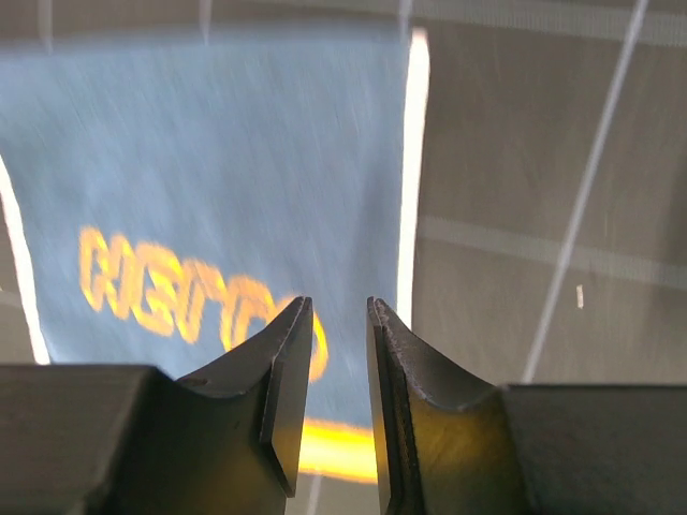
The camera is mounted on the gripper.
How far back from the lens is point (360, 330) (millimetres)? Digits only.
246
depth from camera for point (619, 353)
I need it in millimetres. Digits only.
217
Roughly how far is point (308, 279) from point (486, 109) in the actual scene (millimetres)? Digits only.
132
